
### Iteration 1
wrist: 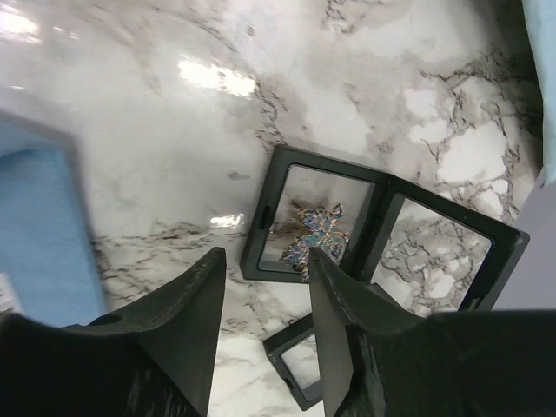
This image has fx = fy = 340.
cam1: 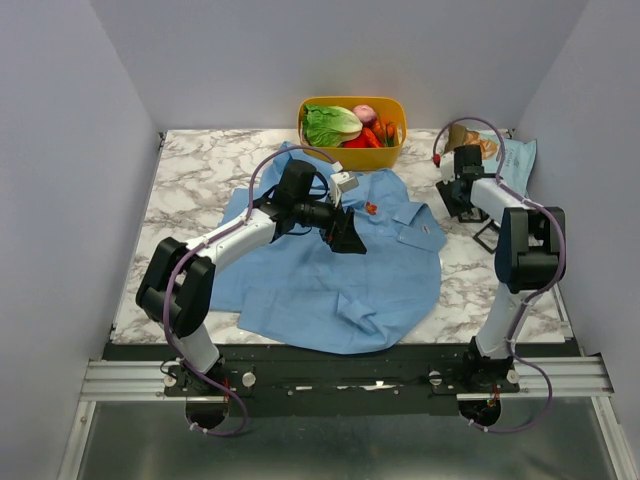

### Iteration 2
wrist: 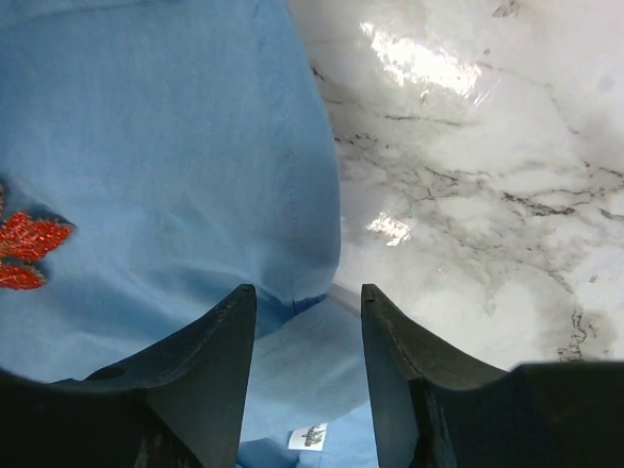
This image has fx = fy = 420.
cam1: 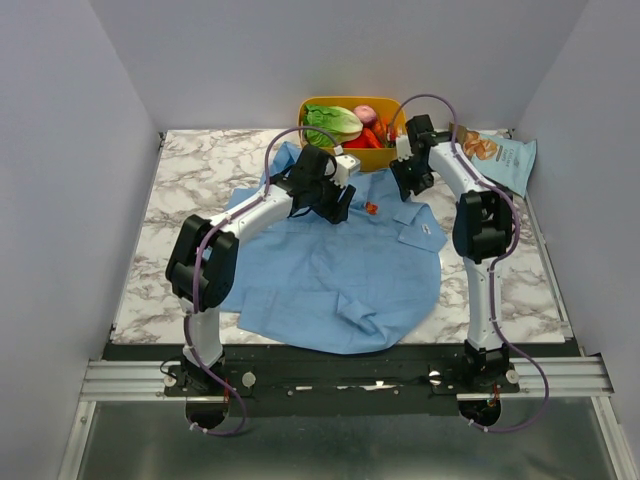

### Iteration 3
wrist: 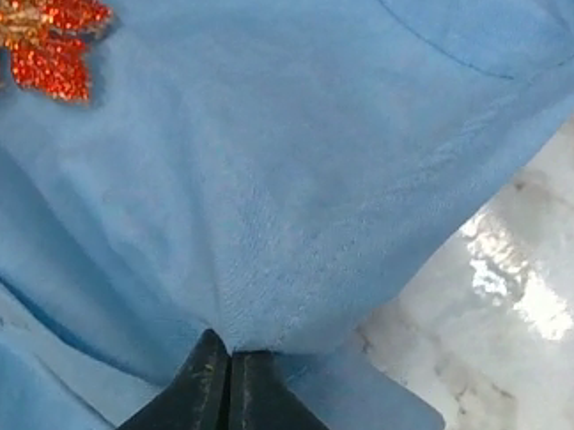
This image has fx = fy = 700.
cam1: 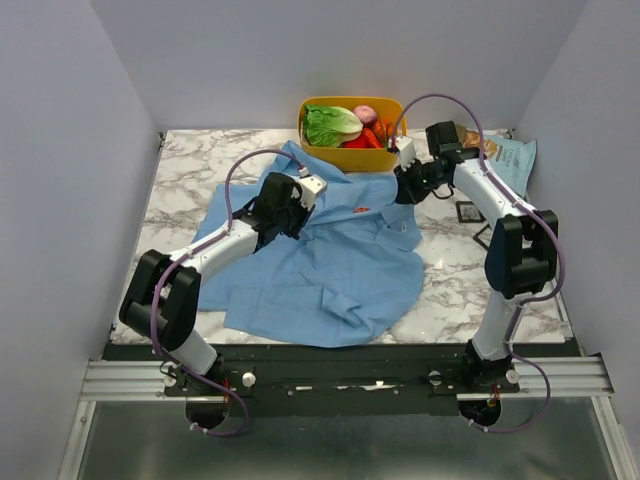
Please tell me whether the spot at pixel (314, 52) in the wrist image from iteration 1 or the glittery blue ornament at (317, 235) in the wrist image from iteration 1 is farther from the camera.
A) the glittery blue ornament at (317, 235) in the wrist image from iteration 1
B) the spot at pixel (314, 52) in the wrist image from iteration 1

A

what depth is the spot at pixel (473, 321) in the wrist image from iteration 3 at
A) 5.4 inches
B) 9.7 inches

B

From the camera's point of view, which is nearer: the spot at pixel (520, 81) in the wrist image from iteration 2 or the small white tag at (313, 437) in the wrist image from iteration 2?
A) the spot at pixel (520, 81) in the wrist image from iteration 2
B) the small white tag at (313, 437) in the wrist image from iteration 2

A

